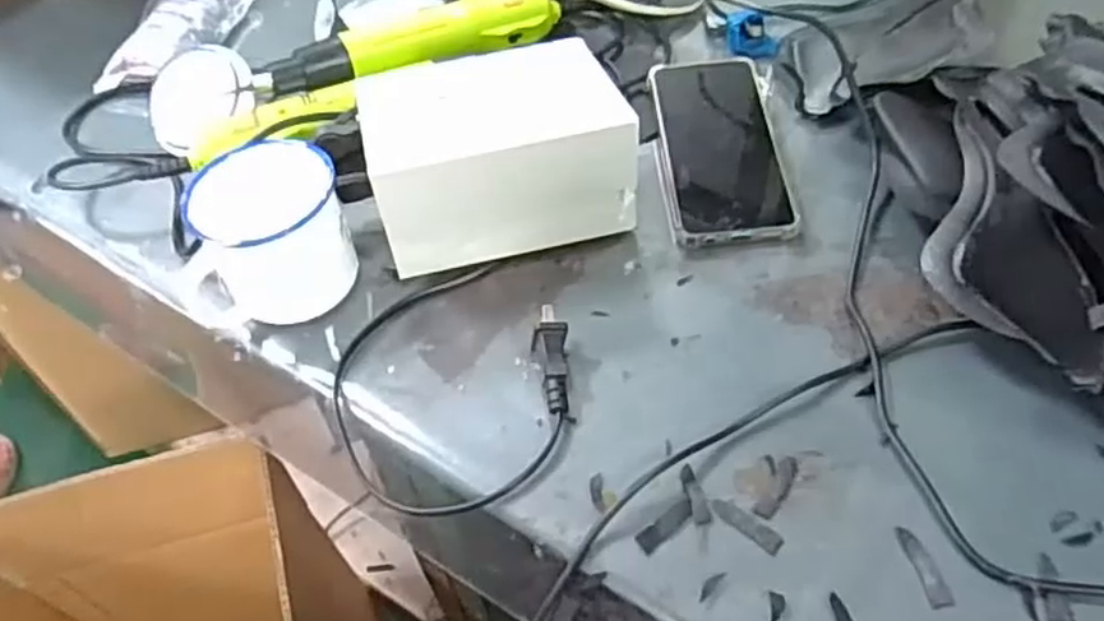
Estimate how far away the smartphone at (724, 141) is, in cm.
59.5
